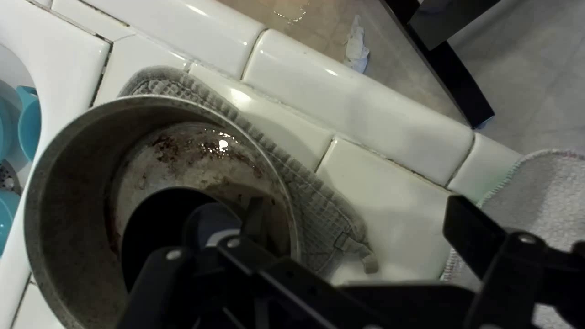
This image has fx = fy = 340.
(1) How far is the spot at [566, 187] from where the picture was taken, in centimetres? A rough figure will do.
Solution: 20 cm
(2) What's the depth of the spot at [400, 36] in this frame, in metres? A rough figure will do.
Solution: 1.07 m
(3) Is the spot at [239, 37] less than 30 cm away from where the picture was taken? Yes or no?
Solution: yes
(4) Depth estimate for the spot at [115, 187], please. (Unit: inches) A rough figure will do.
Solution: 9 in
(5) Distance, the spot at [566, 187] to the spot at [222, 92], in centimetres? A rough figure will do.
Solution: 23 cm
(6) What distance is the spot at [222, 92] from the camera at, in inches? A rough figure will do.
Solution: 9 in
